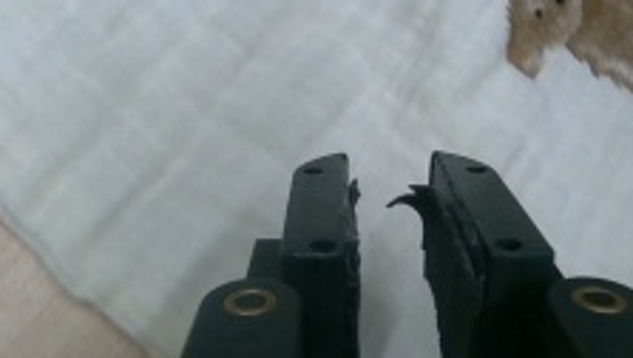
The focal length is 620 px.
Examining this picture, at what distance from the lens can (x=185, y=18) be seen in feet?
0.482

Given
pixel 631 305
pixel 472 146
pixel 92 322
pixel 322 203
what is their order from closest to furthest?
pixel 631 305 → pixel 322 203 → pixel 92 322 → pixel 472 146

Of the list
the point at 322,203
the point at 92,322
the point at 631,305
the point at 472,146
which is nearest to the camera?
the point at 631,305

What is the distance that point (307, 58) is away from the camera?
0.147 m

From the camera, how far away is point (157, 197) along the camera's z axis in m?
0.130

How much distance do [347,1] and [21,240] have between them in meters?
0.092

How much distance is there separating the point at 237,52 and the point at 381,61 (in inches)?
1.34

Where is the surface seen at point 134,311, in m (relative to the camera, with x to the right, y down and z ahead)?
(-0.035, 0.026, 0.120)

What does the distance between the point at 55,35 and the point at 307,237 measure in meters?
0.089

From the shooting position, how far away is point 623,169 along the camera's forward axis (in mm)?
145

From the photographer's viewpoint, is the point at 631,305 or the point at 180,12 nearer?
the point at 631,305

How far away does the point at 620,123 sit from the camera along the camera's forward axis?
15.0cm

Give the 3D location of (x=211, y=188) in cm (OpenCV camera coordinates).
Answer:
(-2.2, 0.2, 13.2)

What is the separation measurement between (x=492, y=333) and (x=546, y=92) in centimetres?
9.1

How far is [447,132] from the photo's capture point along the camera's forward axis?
143 mm

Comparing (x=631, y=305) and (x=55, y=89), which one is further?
(x=55, y=89)

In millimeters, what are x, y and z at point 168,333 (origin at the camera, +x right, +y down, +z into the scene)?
(-28, 30, 119)

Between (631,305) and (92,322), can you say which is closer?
(631,305)

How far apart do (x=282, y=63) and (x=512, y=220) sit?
0.078 meters

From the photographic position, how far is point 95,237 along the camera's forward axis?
125 mm

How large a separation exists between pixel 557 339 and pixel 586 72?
10.6 cm

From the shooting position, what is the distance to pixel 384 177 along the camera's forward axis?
0.450ft

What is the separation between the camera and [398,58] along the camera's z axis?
0.491 feet
